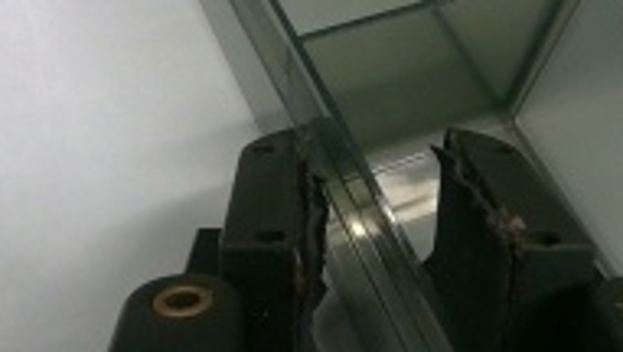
(1) depth of the surface at [76, 259]
Solution: 12.0 cm
(2) Please report the distance between the lens and the surface at [314, 34].
Solution: 9.2 cm
(3) Please estimate how far the surface at [76, 259] lies from the surface at [601, 301].
Solution: 8.5 cm
(4) How far into the scene is the surface at [285, 76], counting from the camera?
Solution: 8.9 cm
